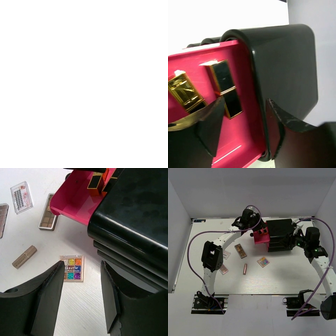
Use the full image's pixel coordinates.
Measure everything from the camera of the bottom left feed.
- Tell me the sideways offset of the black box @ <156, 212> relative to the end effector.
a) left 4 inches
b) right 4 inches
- b
